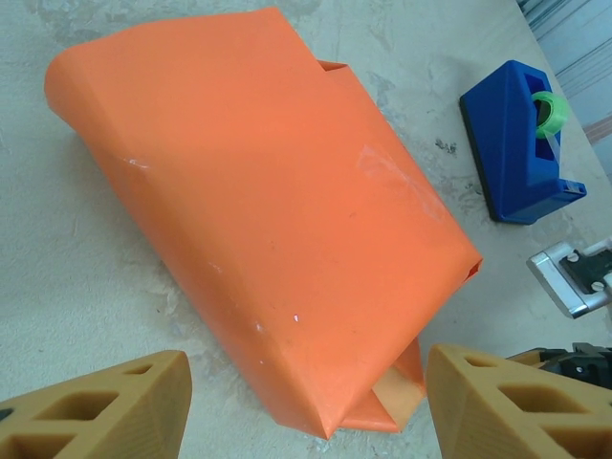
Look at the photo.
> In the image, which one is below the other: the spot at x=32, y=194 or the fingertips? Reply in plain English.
In the image, the fingertips are below the spot at x=32, y=194.
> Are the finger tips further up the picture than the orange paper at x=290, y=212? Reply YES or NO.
NO.
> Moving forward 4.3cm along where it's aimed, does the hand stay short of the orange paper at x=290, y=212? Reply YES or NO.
YES
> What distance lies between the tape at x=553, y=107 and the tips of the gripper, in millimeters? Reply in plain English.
The gap from the gripper tips to the tape at x=553, y=107 is around 379mm.
